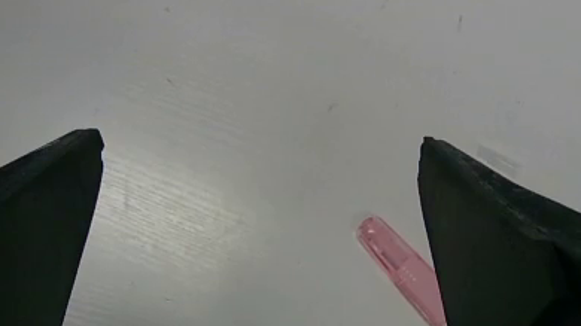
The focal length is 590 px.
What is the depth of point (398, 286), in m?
0.392
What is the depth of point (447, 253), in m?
0.122
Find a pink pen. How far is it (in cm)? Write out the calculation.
Location: (407, 270)
Endpoints: (393, 282), (421, 257)
Size in pixels = √((421 - 393)² + (282 - 257)²) = 38 px
Physical size ≈ 2.5 cm
Depth = focal length · physical size / size in pixels = 590 · 2.5 / 38 = 38.8 cm
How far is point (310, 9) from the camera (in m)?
0.453
